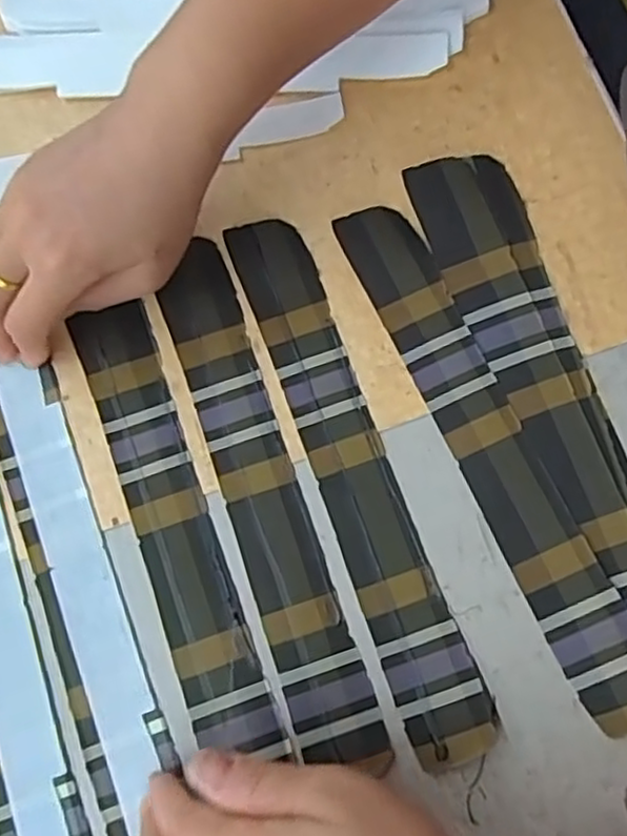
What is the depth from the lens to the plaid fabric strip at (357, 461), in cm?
32.8
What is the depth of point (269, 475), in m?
0.330
